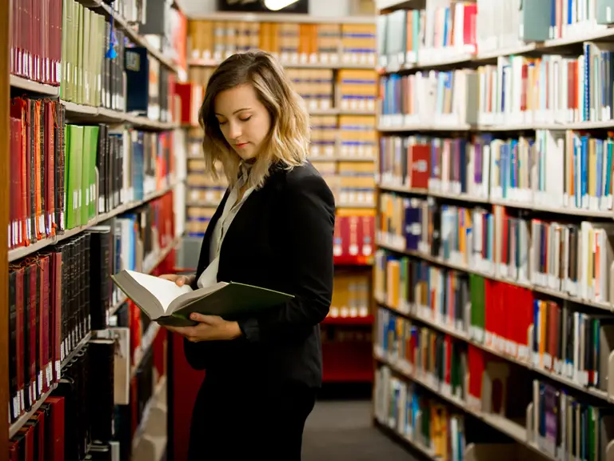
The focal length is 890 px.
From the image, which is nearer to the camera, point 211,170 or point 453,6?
point 211,170

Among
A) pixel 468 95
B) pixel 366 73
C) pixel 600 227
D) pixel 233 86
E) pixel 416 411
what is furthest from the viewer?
pixel 366 73

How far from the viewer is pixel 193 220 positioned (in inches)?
267

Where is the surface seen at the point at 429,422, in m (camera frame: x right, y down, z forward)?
(0.67, 1.04, 4.81)

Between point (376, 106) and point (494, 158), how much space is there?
251cm

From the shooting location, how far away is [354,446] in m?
5.15

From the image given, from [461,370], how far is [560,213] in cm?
106

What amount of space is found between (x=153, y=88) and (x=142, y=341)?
1.32 metres

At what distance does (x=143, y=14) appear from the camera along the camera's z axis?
161 inches

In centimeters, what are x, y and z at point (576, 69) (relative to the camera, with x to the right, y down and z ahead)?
(106, -63, 346)

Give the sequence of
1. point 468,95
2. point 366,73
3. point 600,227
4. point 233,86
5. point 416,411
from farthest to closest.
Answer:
point 366,73 > point 416,411 > point 468,95 > point 600,227 > point 233,86

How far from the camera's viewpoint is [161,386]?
585 cm

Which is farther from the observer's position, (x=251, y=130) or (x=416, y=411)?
(x=416, y=411)

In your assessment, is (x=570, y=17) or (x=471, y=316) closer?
(x=570, y=17)

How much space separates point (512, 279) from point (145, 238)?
6.18 ft

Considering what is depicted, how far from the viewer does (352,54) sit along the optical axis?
256 inches

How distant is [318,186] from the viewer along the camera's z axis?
2104mm

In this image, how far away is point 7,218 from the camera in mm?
1976

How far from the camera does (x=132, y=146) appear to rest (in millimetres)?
4147

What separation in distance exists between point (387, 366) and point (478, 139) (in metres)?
1.68

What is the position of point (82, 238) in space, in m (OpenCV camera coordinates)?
(-0.70, 0.02, 2.83)

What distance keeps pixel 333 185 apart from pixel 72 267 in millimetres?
4040

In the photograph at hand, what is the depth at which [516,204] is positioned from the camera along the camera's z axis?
3906 millimetres
